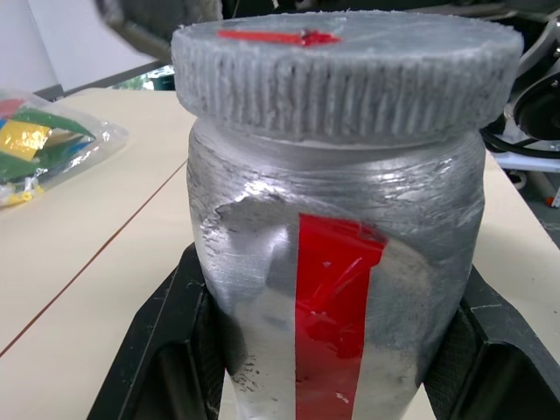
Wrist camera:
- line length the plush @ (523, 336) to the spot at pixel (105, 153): No plush in view
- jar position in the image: (338, 289)
